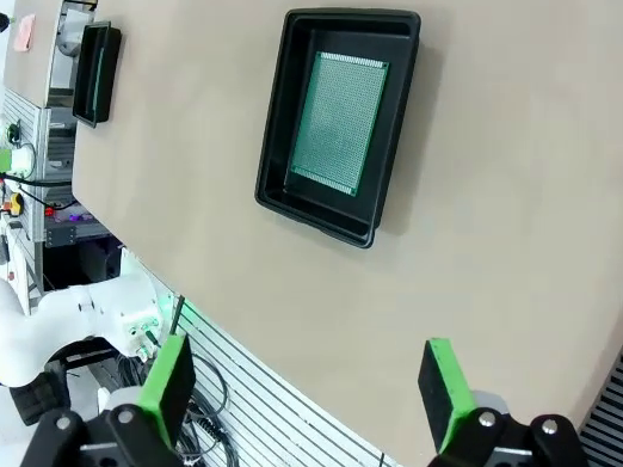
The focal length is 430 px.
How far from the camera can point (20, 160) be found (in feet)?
4.92

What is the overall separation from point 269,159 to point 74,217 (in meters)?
2.05

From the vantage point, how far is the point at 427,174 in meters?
0.33

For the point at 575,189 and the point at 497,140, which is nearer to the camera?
the point at 575,189

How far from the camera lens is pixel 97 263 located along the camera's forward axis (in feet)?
7.86

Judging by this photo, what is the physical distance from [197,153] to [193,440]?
67.1 cm

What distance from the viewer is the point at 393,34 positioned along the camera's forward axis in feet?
1.08

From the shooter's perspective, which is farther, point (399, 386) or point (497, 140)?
point (399, 386)

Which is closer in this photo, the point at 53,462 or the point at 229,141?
the point at 53,462

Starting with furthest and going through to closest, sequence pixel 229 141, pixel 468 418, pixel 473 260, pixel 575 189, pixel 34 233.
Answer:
pixel 34 233
pixel 229 141
pixel 473 260
pixel 575 189
pixel 468 418

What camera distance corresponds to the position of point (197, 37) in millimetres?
499

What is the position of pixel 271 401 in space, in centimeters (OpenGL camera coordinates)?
(-6.7, -28.7, -69.0)

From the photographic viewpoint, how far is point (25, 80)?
159.8 centimetres

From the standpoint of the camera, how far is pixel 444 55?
309 mm

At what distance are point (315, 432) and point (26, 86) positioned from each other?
190.1cm

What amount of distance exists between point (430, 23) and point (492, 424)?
1.032 ft

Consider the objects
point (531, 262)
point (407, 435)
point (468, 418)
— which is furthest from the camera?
point (407, 435)

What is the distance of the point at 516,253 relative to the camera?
0.29m

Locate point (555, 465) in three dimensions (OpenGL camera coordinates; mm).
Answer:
(55, -52, -75)

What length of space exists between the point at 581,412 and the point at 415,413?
15.1cm

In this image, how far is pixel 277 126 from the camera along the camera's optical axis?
39.4cm

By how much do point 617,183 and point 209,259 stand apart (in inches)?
17.60

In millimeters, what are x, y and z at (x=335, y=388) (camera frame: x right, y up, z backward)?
(25, -158, -417)
